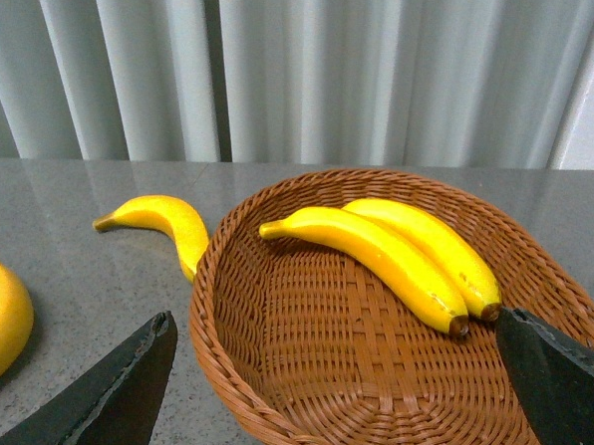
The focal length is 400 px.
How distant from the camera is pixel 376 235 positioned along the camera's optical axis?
0.35m

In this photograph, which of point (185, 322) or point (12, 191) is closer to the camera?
point (185, 322)

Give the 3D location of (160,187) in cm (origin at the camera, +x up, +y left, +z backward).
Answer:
(4.9, 19.3, -56.1)

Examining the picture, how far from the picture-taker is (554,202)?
0.52m

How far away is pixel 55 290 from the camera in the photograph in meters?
0.36

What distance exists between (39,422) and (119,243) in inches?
15.70

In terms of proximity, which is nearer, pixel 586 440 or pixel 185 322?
pixel 586 440

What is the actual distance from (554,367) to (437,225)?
292 millimetres

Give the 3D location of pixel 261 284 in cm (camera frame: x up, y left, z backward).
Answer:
(-5.3, 3.1, -34.1)

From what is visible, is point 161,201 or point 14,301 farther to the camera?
point 161,201

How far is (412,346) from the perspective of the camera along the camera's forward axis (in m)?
0.29

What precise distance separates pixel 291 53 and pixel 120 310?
0.44m

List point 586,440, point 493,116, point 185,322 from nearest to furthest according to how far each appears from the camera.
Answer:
point 586,440 → point 185,322 → point 493,116

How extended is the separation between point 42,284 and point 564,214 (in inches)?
23.30

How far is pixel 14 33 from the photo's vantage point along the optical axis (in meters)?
0.58

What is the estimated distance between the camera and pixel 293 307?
1.056ft

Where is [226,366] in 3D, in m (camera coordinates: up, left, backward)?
(-0.074, 0.036, -0.200)

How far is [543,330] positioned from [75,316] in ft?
1.14

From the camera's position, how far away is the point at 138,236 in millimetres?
443

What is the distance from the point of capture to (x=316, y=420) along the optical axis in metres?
0.23

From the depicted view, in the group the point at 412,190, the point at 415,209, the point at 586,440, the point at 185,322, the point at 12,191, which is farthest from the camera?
the point at 12,191

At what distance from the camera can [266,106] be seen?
643 millimetres
